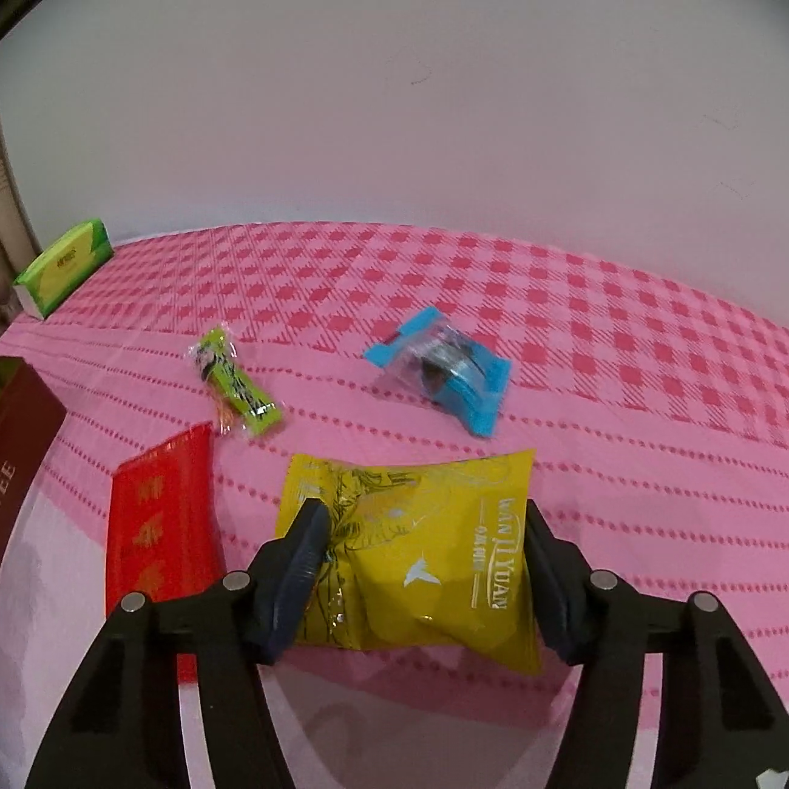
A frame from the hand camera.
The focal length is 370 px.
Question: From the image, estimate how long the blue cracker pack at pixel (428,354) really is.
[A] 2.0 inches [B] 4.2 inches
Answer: A

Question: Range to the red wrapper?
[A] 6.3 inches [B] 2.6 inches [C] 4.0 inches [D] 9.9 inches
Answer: C

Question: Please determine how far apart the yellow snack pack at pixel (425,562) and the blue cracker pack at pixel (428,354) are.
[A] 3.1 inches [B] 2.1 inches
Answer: A

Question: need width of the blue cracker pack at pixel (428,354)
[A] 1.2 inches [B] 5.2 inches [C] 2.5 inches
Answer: A

